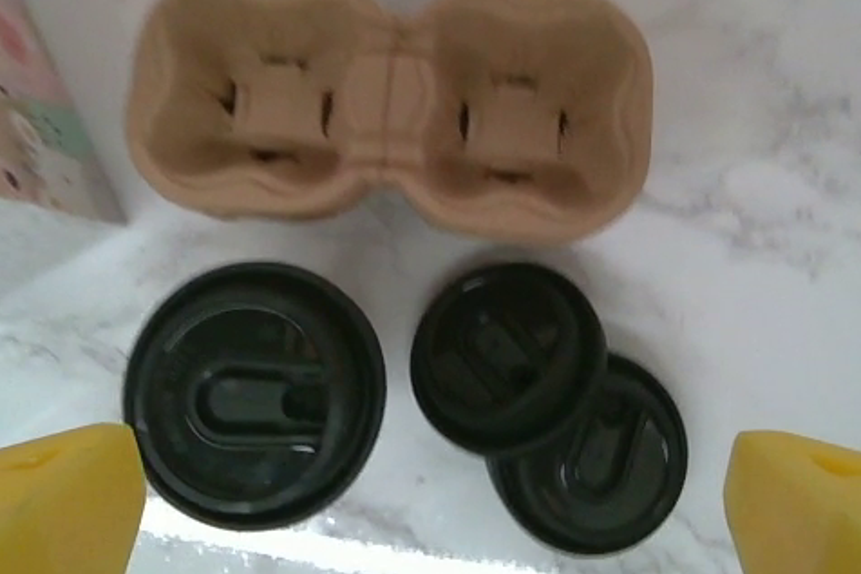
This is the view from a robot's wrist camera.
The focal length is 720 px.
Operator: To wedge a folded napkin into the gap between the black plastic lid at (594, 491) and the brown moulded-cardboard two-cup carrier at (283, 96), which side of the brown moulded-cardboard two-cup carrier should it go against, from the camera's view: left or right?
Robot: right
Operator: Going from the top of the image toward the bottom, which do you get to later: the brown moulded-cardboard two-cup carrier or the black plastic lid?
Robot: the black plastic lid
Operator: Scanning upward from the bottom edge of the image, which of the brown moulded-cardboard two-cup carrier or the black plastic lid do you hit first?
Robot: the black plastic lid
Operator: In a horizontally flipped copy of this photo, is the brown moulded-cardboard two-cup carrier to the right or left of the black plastic lid?
Robot: right
